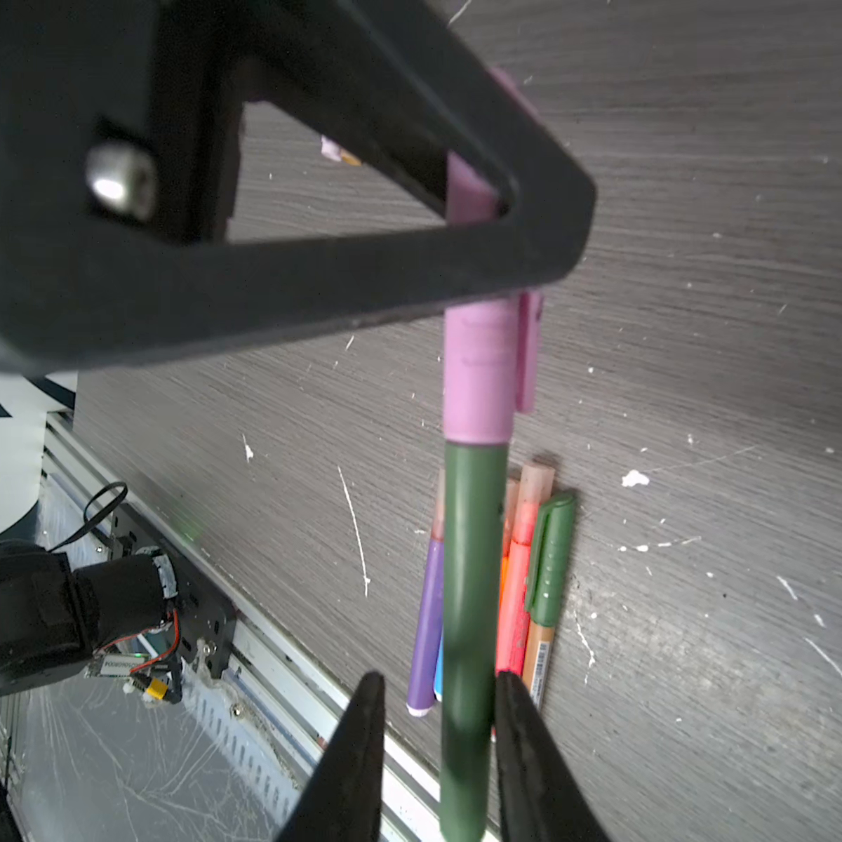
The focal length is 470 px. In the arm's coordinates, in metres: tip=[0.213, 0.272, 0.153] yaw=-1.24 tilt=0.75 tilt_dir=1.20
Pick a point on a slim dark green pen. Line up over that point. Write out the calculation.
Slim dark green pen: at (473, 584)
Going straight down, the gripper lands at: (638, 545)
Error right in the image ≈ 0.012 m, ignoring height (the point only appears left of the landing spot because of the viewpoint)
Error up in the image ≈ 0.026 m, ignoring height (the point only appears below the landing spot because of the viewpoint)
Image right, in the arm's axes = (cos(yaw), sin(yaw)) = (cos(-1.24), sin(-1.24)) = (0.325, -0.946)
Image up, in the arm's axes = (-sin(yaw), cos(yaw)) = (0.946, 0.325)
Move = error right × image right + error up × image up = 0.012 × (0.325, -0.946) + 0.026 × (0.946, 0.325) = (0.028, -0.003) m
Target = tip + move = (0.213, 0.272) + (0.028, -0.003) = (0.241, 0.269) m
Distance to move = √(0.028² + (-0.003)²) = 0.028 m
Lined up before moving (within 0.02 m)? 0.028 ≥ 0.02, so no
